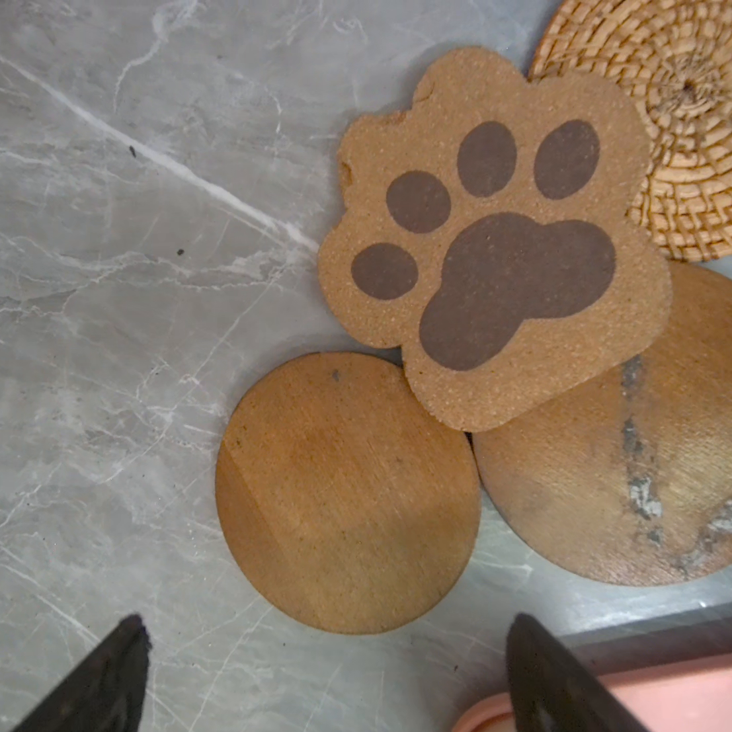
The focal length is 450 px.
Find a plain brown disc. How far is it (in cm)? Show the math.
Pixel: (349, 492)
Edge pixels: (246, 392), (442, 598)
Apparent span = √((442 − 246)² + (598 − 392)²) = 284 px
Actual span ≈ 11.1 cm
Distance = focal length × actual span ÷ apparent span = 450 × 11.1 ÷ 284 = 17.6 cm
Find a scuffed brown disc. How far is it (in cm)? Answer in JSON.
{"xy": [672, 466], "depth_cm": 15.7}
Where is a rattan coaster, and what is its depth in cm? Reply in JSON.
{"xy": [725, 116], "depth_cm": 15.1}
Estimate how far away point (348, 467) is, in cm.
18.1
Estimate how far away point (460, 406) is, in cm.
16.3
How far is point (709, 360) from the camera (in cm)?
15.2
